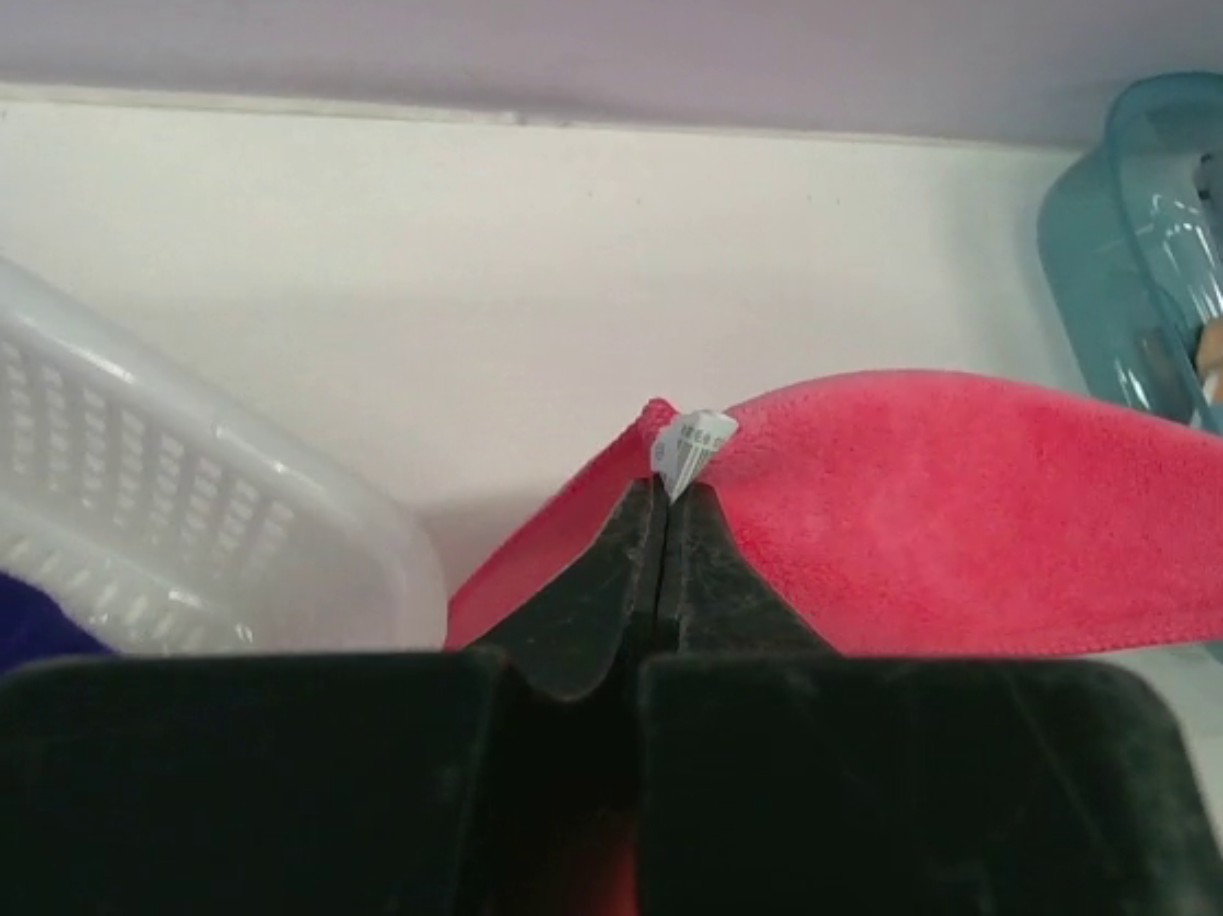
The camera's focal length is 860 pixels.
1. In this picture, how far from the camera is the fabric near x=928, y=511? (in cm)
approx. 19.1 cm
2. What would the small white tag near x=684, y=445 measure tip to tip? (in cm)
approx. 1.4 cm
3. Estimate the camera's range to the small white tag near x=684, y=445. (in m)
approx. 0.139 m
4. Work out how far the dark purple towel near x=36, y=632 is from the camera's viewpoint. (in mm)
approx. 240 mm
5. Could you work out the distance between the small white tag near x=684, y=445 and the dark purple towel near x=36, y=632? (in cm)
approx. 22.0 cm
